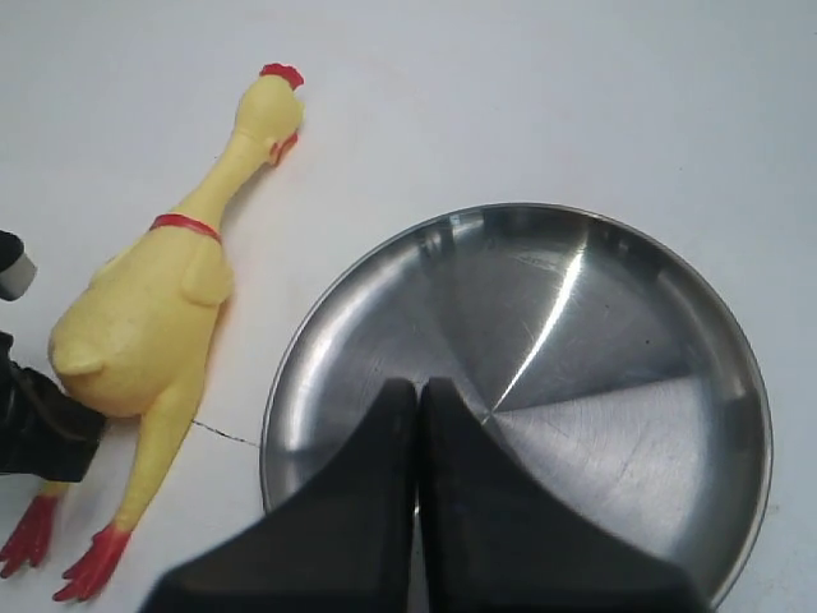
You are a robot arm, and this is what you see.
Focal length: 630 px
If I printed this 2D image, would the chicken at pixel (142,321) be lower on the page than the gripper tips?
no
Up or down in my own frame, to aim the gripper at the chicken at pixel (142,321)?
down
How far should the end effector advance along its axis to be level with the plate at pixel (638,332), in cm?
20.9
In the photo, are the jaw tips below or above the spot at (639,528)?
above
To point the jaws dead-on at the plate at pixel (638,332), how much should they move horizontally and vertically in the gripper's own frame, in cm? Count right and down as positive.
(12.6, 7.2)
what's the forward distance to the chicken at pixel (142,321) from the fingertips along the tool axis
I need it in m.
0.233
